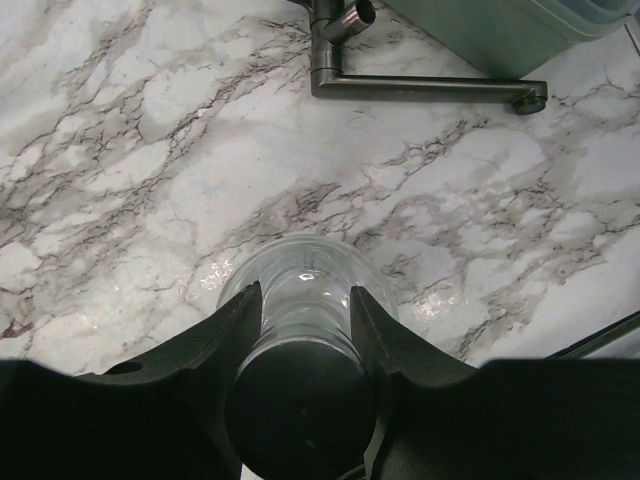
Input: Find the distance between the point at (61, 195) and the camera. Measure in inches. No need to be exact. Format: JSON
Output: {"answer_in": 13}
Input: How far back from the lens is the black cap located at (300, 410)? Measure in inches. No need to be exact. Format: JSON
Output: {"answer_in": 3}
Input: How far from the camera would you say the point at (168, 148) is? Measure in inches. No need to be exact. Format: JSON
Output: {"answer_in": 13}
